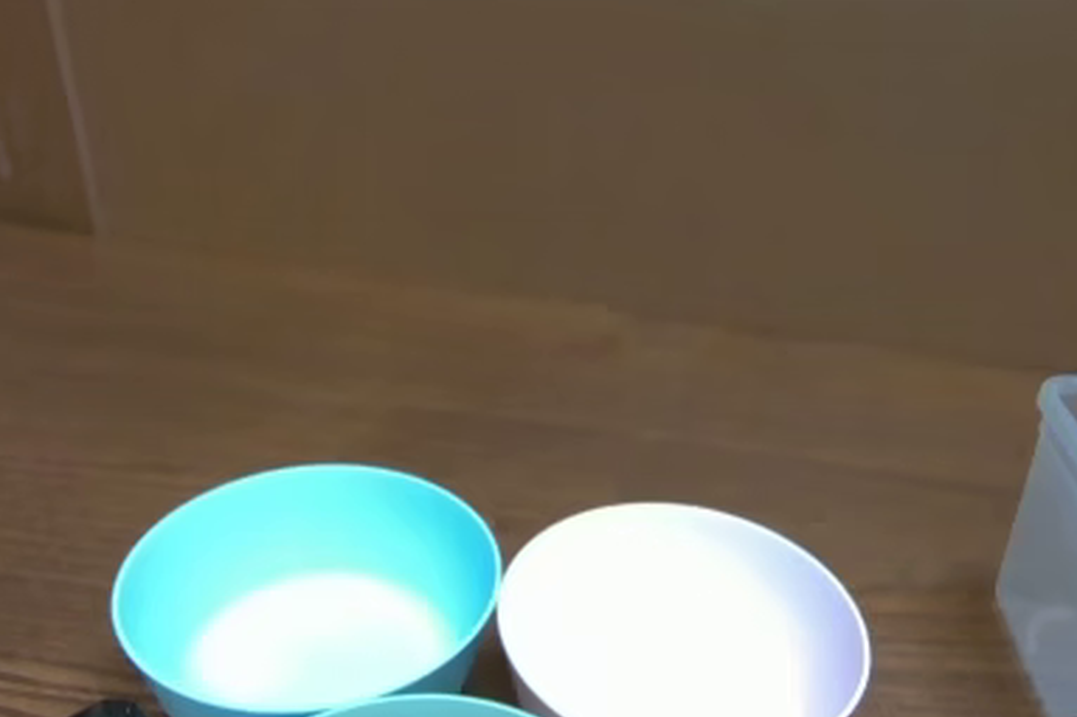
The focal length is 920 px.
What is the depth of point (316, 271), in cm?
62.5
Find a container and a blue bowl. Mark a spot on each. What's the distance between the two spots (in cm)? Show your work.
Container: at (684, 642), depth ~ 34.2 cm
Blue bowl: at (305, 589), depth ~ 34.7 cm
Difference across the image ~ 14.5 cm
Depth difference = 34.7 - 34.2 = 0.5 cm
Straight-line distance = sqrt(difference across the image**2 + depth difference**2) = sqrt(14.5**2 + 0.5**2) = 14.5 cm
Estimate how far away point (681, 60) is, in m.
0.537
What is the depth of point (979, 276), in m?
0.580
